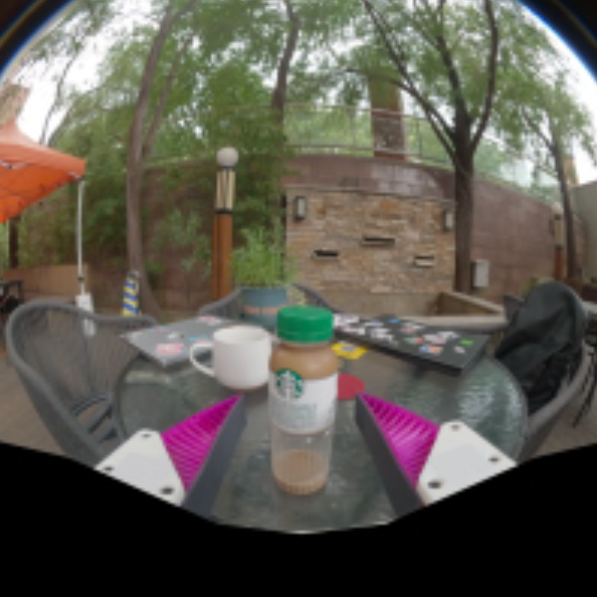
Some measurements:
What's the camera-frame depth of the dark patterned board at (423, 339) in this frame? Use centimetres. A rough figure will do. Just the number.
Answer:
56
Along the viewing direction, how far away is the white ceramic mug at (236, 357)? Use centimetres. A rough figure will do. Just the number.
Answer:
36
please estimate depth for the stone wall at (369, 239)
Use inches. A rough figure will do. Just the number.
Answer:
138
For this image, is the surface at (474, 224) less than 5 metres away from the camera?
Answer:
Yes
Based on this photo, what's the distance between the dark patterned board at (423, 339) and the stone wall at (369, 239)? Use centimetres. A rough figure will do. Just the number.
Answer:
315
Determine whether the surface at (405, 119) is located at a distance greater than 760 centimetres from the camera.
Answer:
No
